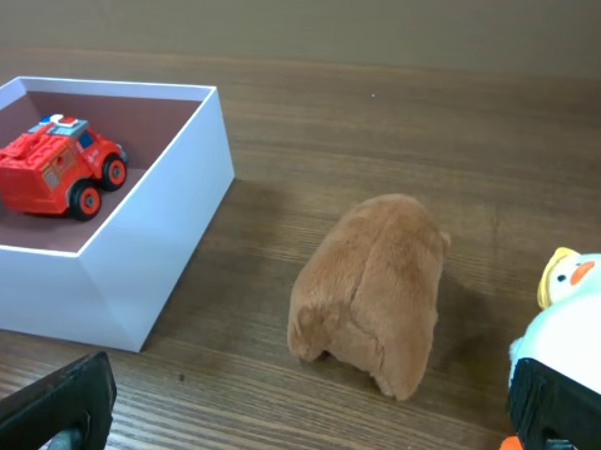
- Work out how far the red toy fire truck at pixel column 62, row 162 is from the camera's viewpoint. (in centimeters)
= 31.8
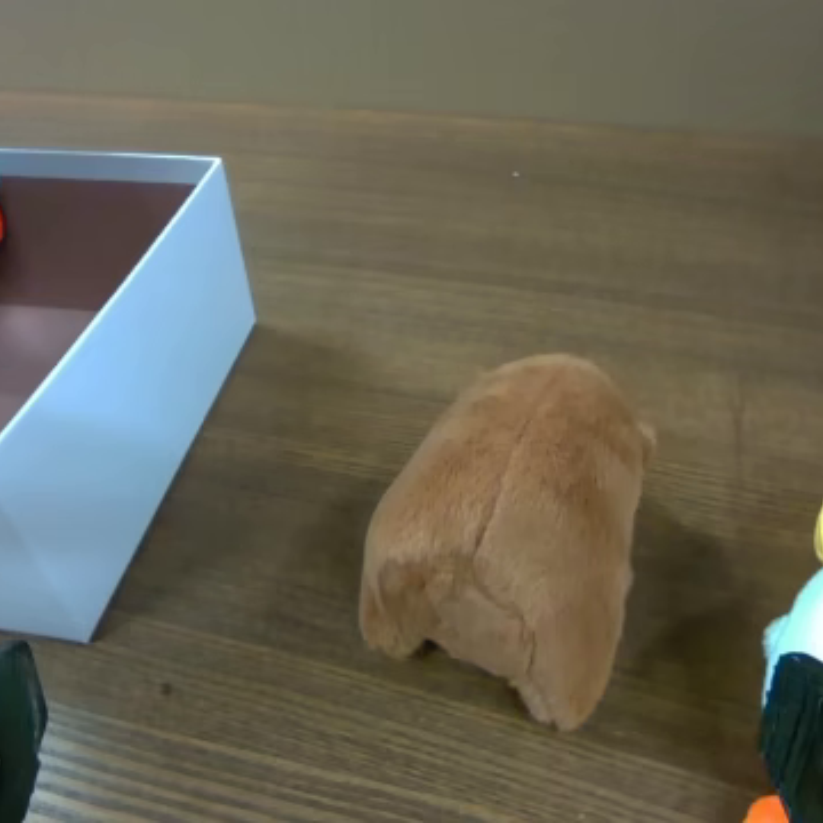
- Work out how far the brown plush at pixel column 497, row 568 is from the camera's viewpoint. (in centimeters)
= 19.6
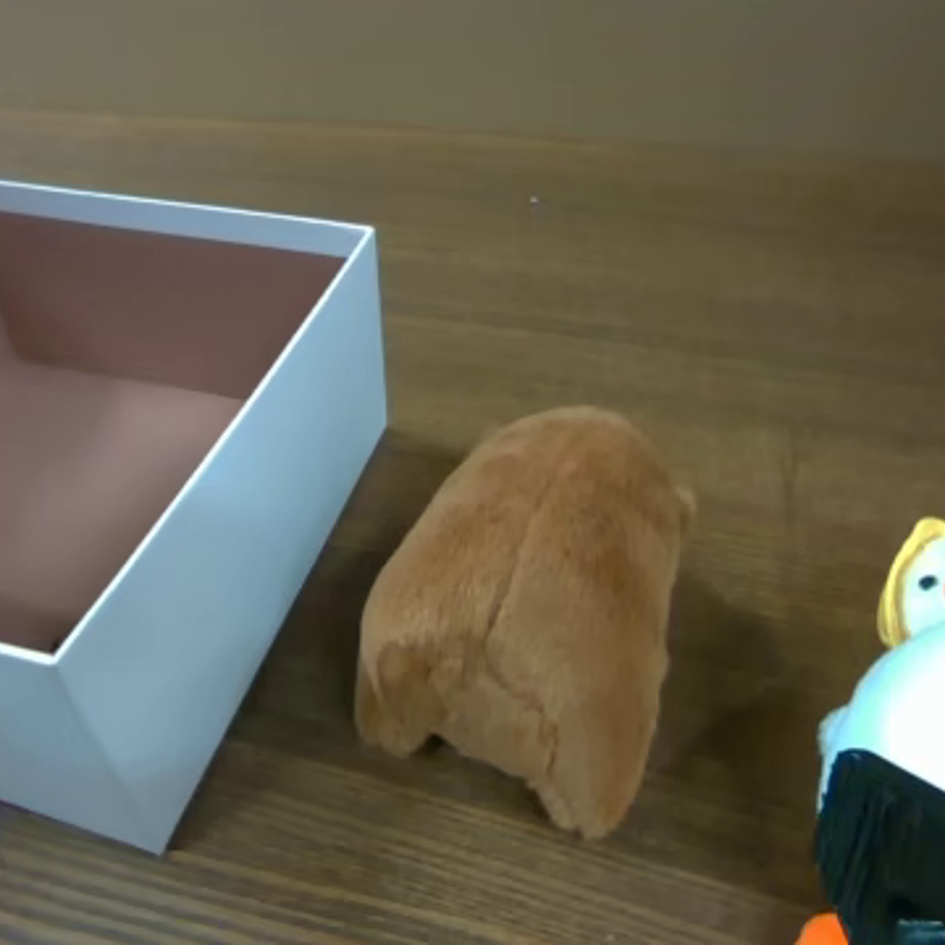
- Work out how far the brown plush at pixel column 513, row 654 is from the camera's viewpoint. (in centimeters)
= 19.6
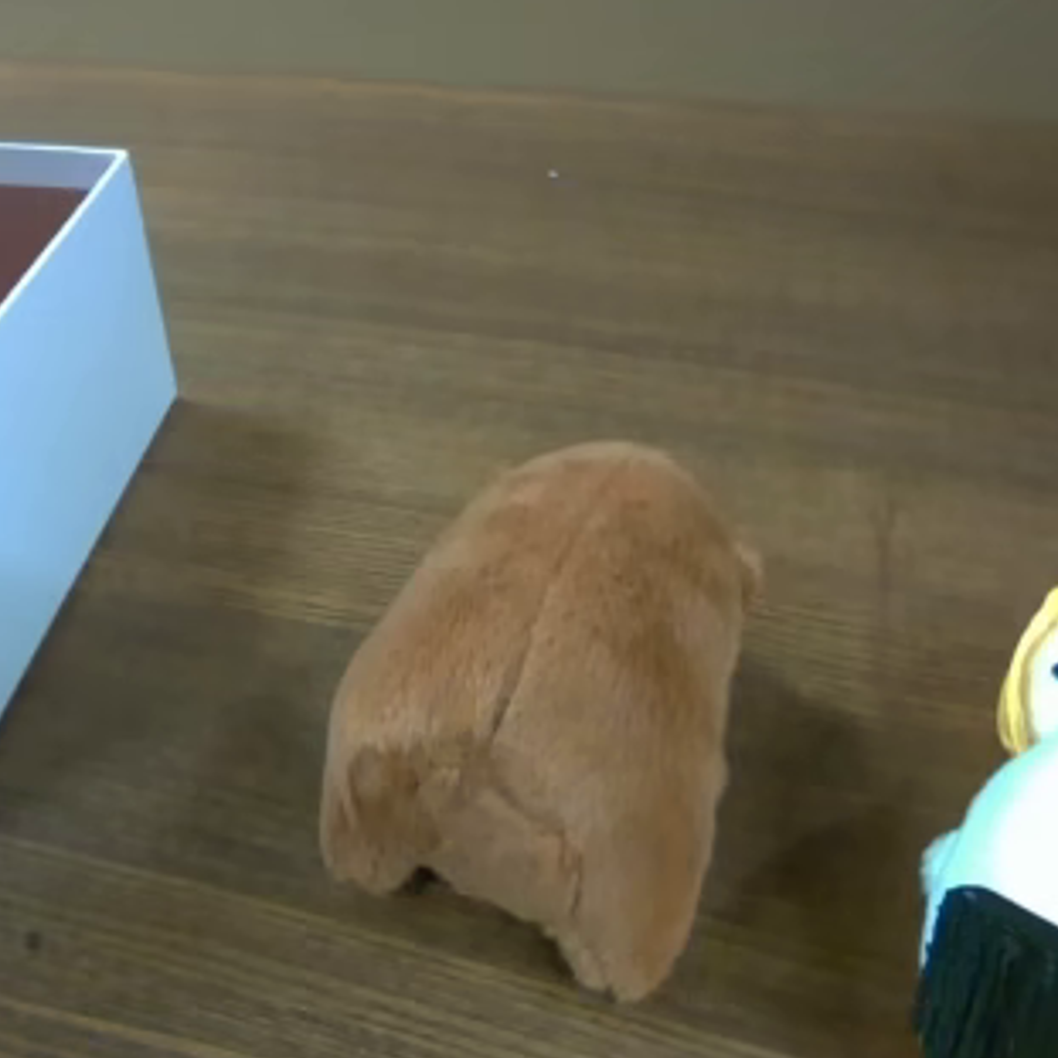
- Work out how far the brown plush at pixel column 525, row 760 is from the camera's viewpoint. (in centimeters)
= 19.6
